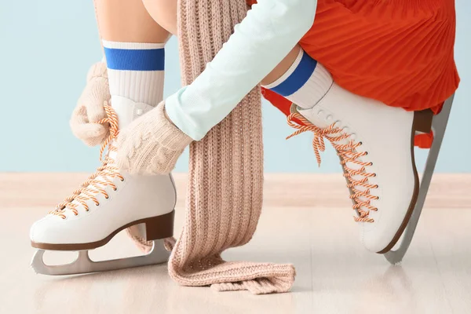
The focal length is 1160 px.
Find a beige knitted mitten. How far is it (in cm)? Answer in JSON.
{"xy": [92, 107], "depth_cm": 200.9}
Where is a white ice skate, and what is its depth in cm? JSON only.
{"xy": [376, 160], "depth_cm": 192.8}
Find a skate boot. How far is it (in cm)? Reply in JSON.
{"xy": [108, 209], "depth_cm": 194.4}
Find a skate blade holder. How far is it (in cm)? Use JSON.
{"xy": [424, 184], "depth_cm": 199.8}
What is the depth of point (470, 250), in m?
2.132
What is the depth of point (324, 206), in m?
2.601
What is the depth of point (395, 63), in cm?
189.5
